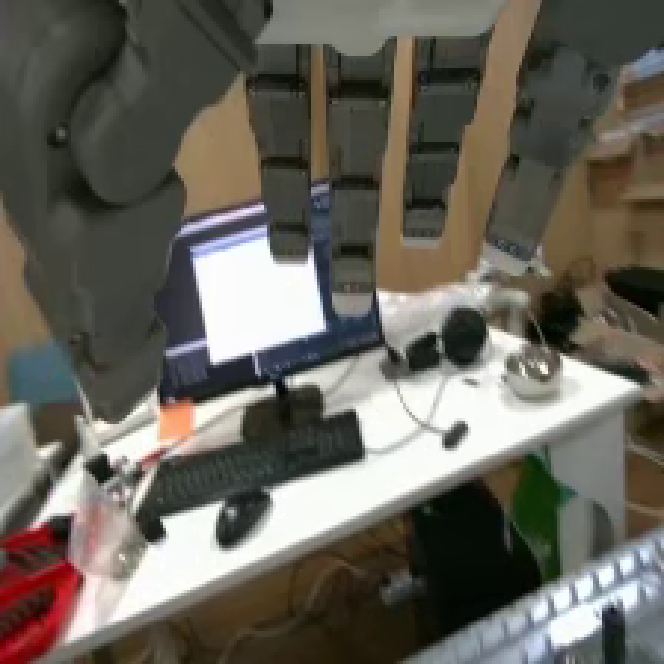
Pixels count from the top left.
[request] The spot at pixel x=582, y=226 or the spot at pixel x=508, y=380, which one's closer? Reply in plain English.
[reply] The spot at pixel x=508, y=380, by the look of it.
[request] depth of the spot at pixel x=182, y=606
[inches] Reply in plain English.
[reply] Approximately 23.3in.
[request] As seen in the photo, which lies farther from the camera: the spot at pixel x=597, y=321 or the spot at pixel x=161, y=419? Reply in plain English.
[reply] The spot at pixel x=597, y=321 is the farther one.
